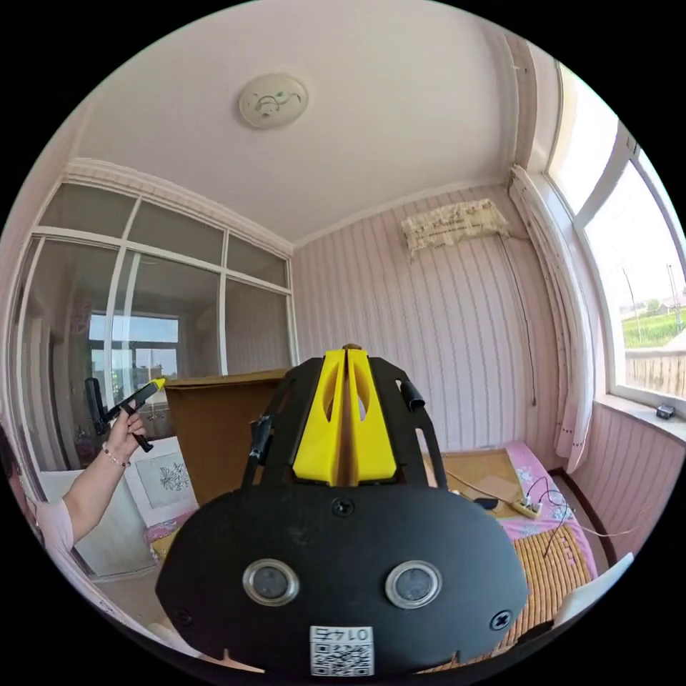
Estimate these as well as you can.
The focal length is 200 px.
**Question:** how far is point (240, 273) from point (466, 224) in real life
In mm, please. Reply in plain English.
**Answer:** Point (466, 224) and point (240, 273) are 2321 mm apart.

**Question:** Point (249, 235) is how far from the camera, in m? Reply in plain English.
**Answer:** Looking through the camera, point (249, 235) is about 1.943 m away.

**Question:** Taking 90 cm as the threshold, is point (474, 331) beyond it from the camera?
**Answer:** Yes

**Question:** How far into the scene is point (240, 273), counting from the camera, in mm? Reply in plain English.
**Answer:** In camera coordinates, point (240, 273) has a depth of 1892 mm.

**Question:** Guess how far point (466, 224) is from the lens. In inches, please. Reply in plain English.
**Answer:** Measured from the camera, point (466, 224) is 57.2 in away.

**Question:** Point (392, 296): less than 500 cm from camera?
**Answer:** Yes

